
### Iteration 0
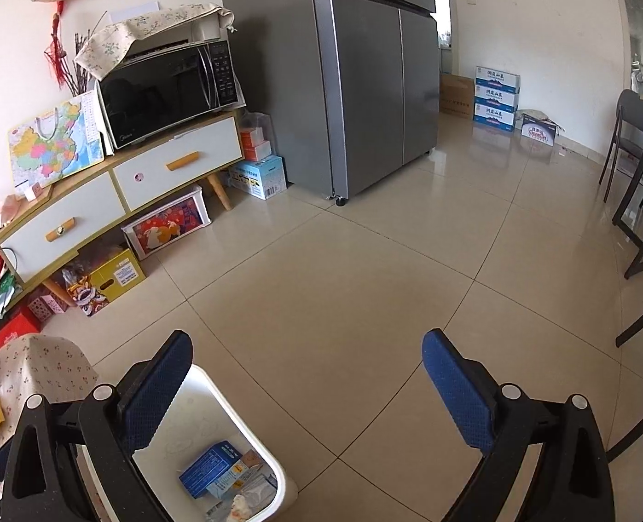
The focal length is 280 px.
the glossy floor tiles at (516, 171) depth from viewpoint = 127.0 centimeters
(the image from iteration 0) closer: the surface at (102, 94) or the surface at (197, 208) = the surface at (102, 94)

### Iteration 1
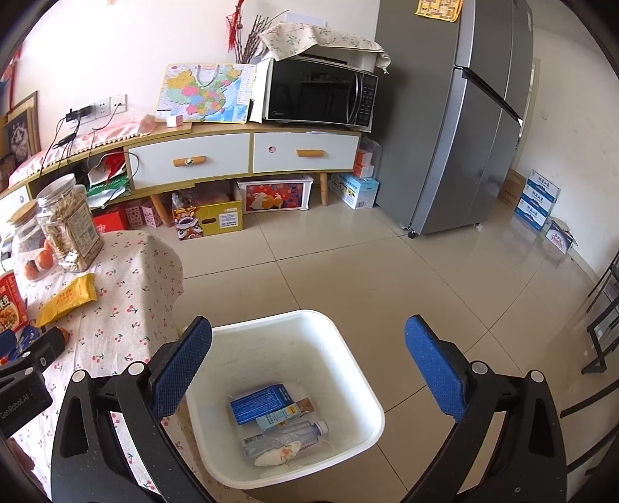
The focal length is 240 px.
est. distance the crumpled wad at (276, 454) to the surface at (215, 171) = 89.2 centimeters
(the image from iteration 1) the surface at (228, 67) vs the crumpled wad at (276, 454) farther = the surface at (228, 67)

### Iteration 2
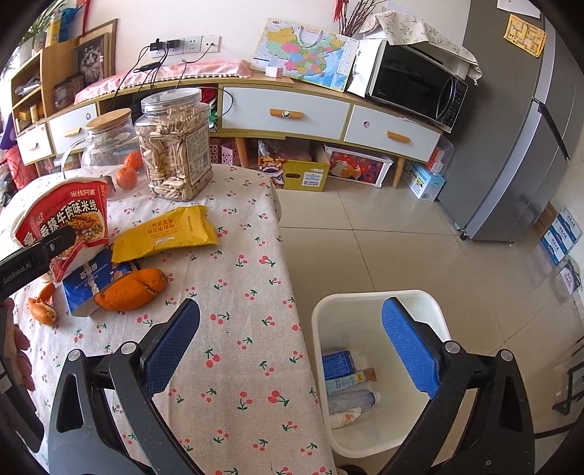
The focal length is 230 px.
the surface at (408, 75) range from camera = 58.3 centimeters
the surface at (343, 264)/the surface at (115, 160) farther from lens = the surface at (343, 264)
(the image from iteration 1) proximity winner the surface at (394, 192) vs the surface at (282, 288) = the surface at (282, 288)
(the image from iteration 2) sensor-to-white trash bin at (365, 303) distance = 30.8 centimeters
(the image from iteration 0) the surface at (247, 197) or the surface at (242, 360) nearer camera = the surface at (242, 360)
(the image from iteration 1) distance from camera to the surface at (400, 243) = 101.2 centimeters
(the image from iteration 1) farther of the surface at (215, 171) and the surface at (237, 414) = the surface at (215, 171)
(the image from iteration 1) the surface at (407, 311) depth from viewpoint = 71.2 centimeters
